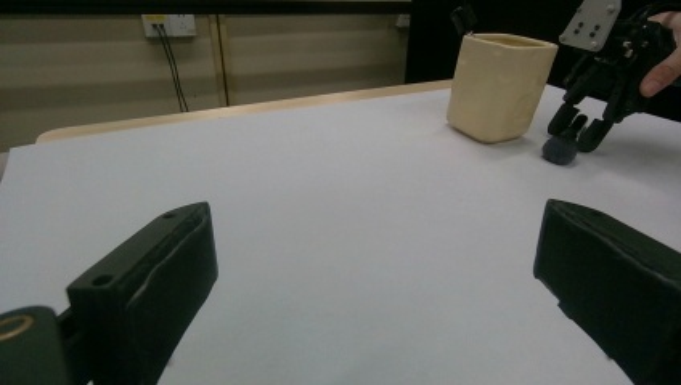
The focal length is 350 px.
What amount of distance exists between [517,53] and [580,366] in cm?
29.1

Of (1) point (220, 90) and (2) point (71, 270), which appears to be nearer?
(2) point (71, 270)

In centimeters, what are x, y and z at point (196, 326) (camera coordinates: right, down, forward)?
(-7.8, 7.3, 18.9)

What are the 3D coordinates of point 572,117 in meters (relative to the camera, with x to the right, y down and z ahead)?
(0.285, -0.093, 0.425)

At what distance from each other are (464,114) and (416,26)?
1114 millimetres

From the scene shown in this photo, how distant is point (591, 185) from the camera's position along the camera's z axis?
341 mm

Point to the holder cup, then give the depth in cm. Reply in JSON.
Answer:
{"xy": [500, 84], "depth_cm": 36.8}

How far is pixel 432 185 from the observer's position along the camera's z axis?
1.066 ft

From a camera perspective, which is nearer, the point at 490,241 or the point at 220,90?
the point at 490,241

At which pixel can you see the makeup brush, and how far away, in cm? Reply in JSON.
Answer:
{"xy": [559, 148], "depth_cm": 37.0}

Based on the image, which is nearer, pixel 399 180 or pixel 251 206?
pixel 251 206

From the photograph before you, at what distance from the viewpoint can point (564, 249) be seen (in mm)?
83

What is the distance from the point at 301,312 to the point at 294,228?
75 mm

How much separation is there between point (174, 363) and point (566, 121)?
47.2 centimetres

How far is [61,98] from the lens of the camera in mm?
1189

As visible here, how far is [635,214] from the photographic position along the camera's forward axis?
30.3cm

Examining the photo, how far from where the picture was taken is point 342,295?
21.1 cm

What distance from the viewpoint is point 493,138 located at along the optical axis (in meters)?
0.401

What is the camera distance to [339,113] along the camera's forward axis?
46.9 cm
